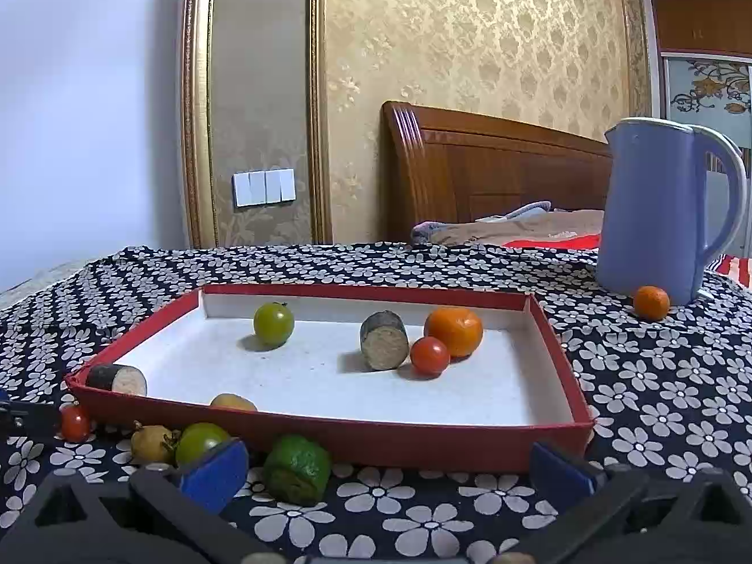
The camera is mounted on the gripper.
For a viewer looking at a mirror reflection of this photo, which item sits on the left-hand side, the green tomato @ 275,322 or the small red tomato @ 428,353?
the small red tomato
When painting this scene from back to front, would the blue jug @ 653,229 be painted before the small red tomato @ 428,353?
yes
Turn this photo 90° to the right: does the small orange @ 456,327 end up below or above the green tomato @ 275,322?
below
